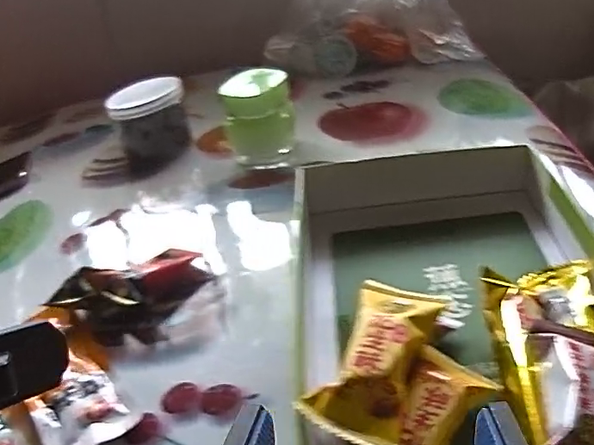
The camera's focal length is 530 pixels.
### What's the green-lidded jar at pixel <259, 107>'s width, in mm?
54 mm

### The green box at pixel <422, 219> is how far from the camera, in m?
0.324 m

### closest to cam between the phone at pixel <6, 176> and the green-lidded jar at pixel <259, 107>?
The green-lidded jar

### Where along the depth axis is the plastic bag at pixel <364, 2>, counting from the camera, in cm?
48.6 cm

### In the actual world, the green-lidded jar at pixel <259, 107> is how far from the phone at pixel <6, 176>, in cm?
29.5 cm

